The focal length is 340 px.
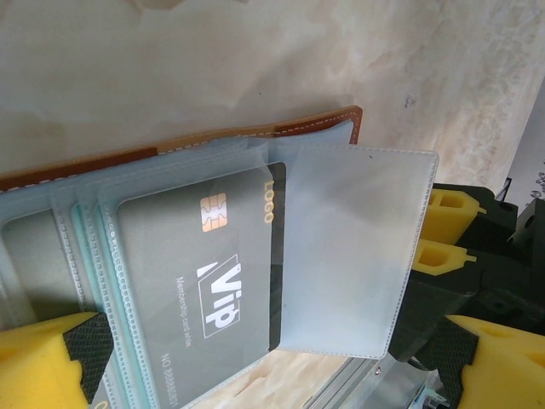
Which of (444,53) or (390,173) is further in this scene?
(444,53)

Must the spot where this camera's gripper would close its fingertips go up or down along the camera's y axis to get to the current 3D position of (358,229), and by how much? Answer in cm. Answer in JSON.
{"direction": "up", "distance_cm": 2.6}

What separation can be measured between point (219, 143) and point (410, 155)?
62 mm

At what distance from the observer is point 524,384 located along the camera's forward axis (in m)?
0.06

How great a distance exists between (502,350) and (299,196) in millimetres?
71

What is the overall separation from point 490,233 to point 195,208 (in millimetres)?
133

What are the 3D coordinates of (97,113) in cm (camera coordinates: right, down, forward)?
(-4.2, -2.3, 8.3)

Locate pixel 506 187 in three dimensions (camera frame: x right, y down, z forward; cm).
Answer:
(42.7, -3.5, 59.1)

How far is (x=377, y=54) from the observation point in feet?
0.52

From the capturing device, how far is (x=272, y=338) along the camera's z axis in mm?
142

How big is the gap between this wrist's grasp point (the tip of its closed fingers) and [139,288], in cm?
3.9

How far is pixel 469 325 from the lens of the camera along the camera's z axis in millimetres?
81

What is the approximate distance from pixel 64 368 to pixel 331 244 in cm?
8.8

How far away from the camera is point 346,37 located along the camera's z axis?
0.14 metres

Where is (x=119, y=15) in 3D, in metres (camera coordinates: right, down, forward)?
(-0.035, -0.045, 0.078)

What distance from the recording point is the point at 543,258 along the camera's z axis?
127 millimetres

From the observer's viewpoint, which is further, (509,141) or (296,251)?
(509,141)

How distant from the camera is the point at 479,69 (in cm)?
27.0

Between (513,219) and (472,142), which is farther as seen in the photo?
(472,142)

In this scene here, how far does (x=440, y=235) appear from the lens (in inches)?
6.36

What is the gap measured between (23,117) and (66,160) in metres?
0.01

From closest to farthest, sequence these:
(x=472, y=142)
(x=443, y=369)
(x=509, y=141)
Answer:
(x=443, y=369)
(x=472, y=142)
(x=509, y=141)

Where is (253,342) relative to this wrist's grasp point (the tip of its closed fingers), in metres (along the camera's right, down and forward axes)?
(-0.006, 0.020, 0.041)

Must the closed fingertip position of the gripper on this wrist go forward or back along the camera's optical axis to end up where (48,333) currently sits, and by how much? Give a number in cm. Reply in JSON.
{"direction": "back", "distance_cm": 1.9}

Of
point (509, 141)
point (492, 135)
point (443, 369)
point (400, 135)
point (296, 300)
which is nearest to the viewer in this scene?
point (443, 369)

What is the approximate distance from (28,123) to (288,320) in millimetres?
113

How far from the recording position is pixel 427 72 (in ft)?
0.67
